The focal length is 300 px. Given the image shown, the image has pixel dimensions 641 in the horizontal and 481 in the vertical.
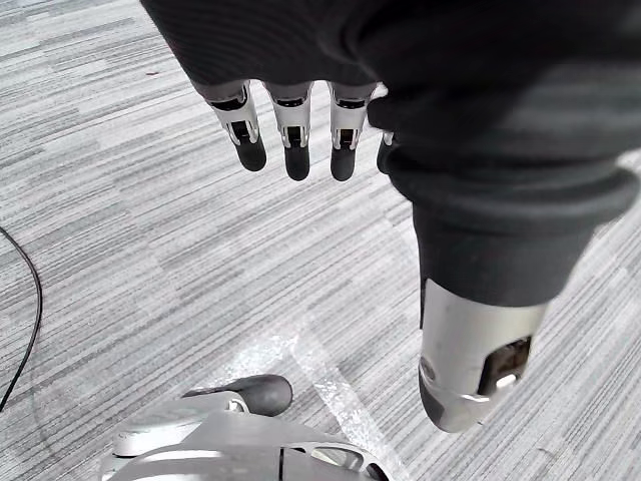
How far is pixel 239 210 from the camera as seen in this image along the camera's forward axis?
0.601m

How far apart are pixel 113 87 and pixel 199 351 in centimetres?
56.8

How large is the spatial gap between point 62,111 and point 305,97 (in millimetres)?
712

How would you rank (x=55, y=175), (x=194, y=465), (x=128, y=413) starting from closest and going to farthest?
(x=194, y=465) → (x=128, y=413) → (x=55, y=175)

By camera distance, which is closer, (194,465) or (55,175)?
(194,465)

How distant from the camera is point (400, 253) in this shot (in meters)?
0.644

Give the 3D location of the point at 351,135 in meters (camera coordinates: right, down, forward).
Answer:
(0.012, -0.063, 0.167)

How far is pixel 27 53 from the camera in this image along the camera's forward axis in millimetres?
613

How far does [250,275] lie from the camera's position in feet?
1.865

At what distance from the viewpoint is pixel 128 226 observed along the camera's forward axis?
55.1 cm

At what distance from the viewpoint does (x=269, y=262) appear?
1.912ft

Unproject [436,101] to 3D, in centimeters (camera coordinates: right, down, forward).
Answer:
(2.0, -2.8, 5.7)

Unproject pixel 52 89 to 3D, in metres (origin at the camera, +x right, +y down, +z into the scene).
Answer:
(-0.553, -0.322, 0.600)

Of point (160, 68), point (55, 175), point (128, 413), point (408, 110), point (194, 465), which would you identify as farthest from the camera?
point (160, 68)

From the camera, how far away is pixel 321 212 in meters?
0.636

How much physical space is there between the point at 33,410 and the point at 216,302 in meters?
0.296

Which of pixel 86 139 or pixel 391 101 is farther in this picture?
pixel 86 139

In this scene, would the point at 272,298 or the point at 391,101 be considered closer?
the point at 391,101

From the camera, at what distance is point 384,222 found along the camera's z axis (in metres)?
0.659

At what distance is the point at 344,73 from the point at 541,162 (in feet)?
0.180

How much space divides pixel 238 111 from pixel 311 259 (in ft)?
1.554

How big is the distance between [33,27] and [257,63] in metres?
0.936

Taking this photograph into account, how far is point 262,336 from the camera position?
21.28 inches
